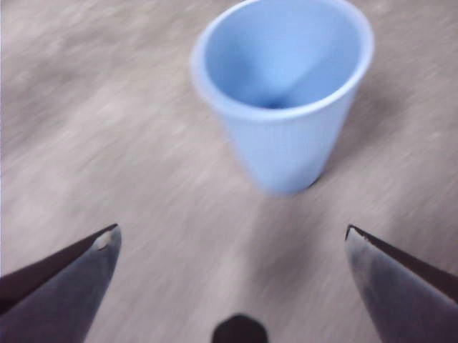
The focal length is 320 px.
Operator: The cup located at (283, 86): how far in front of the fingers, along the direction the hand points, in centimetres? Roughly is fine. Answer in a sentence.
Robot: Along where the gripper points, the separation between its tips and the cup located at (283, 86) is 11 cm.
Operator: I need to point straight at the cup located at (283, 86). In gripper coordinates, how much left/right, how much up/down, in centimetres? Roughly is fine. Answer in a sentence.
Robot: To line the gripper up with the cup located at (283, 86) in its own frame, it should move 3 cm to the right and 5 cm up.
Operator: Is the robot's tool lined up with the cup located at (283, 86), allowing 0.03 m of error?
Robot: Nope.
